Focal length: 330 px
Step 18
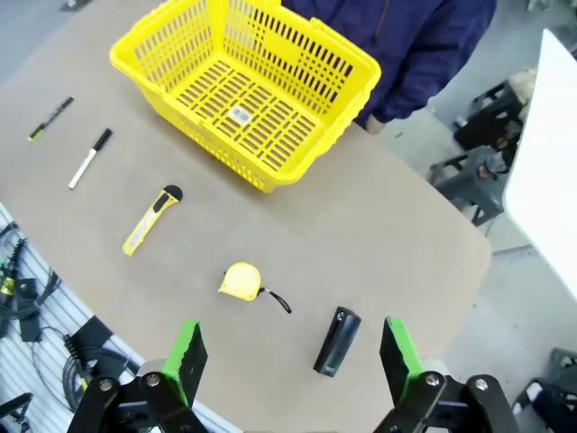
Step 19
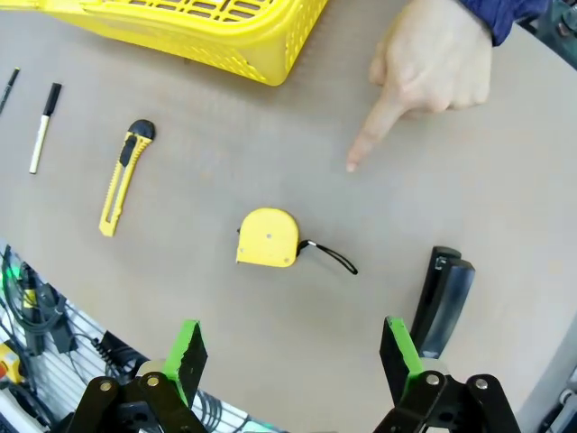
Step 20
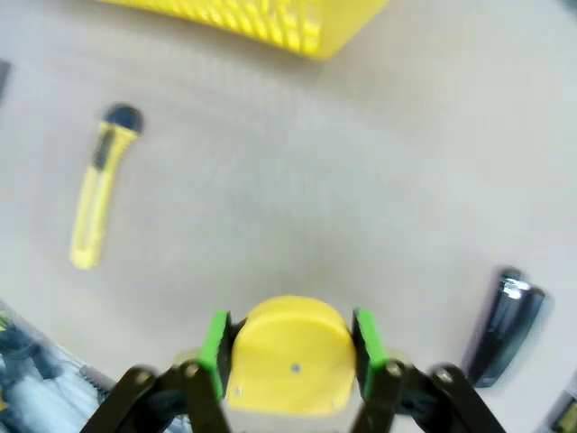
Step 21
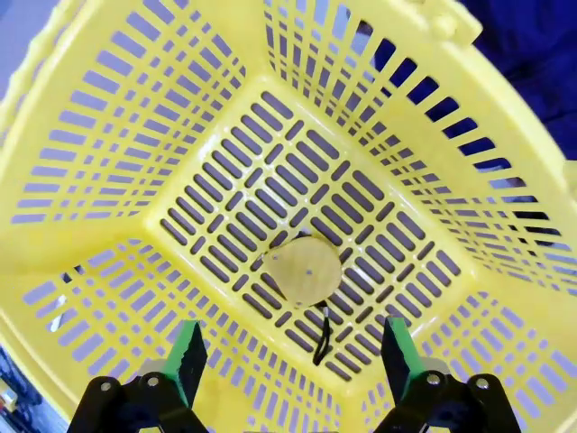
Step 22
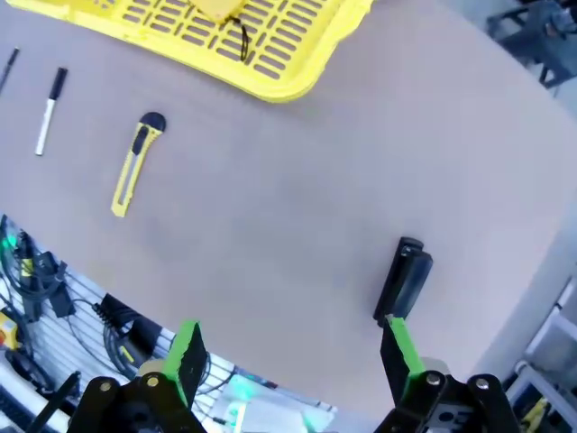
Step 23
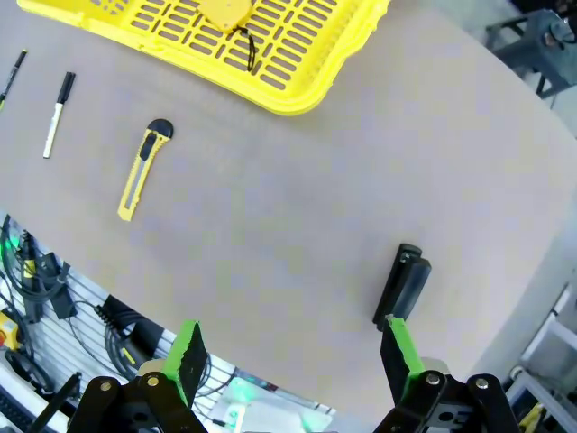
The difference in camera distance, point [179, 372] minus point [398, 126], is -29.1 centimetres.
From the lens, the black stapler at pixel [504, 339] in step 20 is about 22.5 centimetres away.
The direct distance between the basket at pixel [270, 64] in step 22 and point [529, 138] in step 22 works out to 37.6 centimetres.
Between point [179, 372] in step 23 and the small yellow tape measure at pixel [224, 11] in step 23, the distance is 39.7 centimetres.
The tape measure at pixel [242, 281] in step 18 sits 51.8 centimetres from the camera.
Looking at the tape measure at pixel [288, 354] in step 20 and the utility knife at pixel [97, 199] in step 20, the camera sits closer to the tape measure.
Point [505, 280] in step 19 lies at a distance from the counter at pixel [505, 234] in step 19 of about 5.3 centimetres.
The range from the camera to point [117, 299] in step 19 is 36.9 centimetres.
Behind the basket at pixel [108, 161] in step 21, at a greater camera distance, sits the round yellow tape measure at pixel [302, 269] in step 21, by 7.8 centimetres.
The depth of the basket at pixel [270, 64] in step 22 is 36.2 centimetres.
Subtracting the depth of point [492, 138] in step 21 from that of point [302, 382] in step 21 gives 17.0 centimetres.
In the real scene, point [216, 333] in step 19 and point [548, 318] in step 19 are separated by 41.3 centimetres, point to point.
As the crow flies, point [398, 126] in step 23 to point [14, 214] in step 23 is 62.6 centimetres.
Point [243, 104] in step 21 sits 27.6 centimetres from the camera.
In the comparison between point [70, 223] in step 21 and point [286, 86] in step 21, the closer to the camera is point [70, 223] in step 21.
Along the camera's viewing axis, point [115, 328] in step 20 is 26.9 centimetres out.
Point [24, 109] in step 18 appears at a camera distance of 53.1 centimetres.
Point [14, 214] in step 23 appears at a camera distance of 42.2 centimetres.
